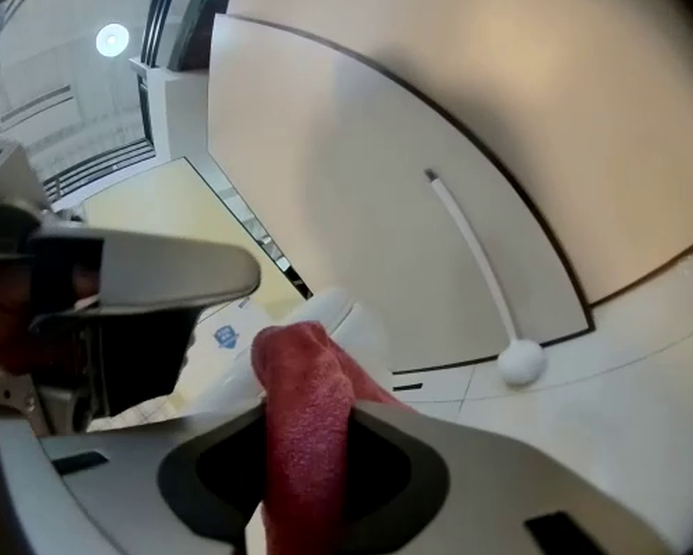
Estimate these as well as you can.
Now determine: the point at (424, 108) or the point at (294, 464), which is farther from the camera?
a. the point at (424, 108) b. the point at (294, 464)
a
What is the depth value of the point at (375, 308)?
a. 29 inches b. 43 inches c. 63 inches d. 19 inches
a
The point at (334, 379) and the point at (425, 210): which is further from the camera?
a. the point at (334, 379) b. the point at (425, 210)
b
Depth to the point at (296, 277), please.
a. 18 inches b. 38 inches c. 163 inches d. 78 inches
b
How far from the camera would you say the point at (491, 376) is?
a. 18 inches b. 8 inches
a
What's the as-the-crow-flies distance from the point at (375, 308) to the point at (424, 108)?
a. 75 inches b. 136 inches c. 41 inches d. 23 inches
d
